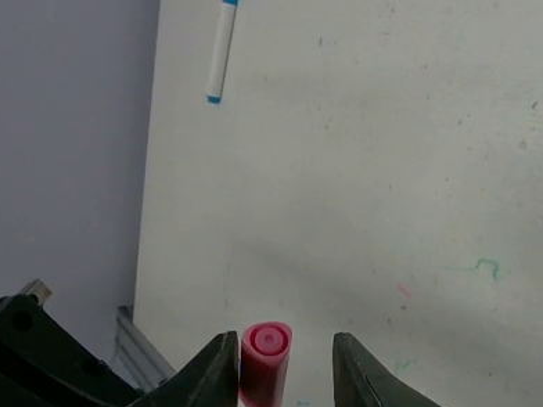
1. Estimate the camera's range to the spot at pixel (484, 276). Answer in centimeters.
approximately 27.4 centimeters
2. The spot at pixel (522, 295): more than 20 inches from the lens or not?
no
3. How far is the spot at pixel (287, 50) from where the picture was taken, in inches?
approximately 17.6 inches
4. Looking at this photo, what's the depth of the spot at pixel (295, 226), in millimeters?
approximately 424 millimeters
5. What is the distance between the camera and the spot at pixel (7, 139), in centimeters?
approximately 67.5 centimeters
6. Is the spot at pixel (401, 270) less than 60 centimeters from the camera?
yes
